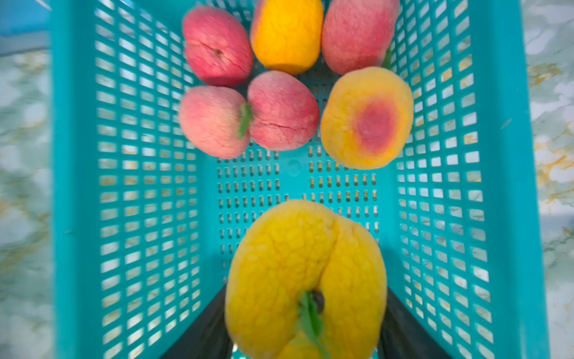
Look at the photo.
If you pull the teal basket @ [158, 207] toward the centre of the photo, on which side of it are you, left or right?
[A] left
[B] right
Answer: [B] right
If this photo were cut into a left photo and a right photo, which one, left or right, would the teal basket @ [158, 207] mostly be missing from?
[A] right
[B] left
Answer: [A] right
